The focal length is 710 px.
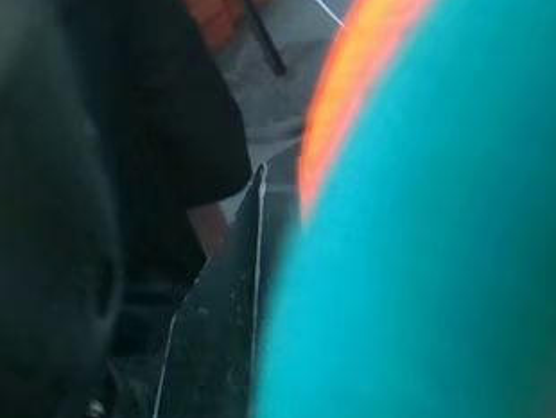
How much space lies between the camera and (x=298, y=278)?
6.5cm

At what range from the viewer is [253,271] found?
7.4 centimetres

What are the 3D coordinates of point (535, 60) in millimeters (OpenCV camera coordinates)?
(20, -11, 53)

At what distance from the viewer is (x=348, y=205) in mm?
61

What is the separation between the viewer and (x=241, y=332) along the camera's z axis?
6.9cm

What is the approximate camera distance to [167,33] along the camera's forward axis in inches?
32.43

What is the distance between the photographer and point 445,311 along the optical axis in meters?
0.06

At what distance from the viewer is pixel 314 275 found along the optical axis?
64mm

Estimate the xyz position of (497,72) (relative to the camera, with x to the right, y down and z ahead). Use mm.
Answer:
(17, -11, 54)

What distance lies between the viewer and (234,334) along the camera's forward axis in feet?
0.23

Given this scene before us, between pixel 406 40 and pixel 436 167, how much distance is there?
0.01 metres

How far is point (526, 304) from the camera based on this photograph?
0.06 m

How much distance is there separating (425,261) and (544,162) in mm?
12

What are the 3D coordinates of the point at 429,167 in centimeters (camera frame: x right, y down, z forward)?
(1.2, -0.3, 5.7)
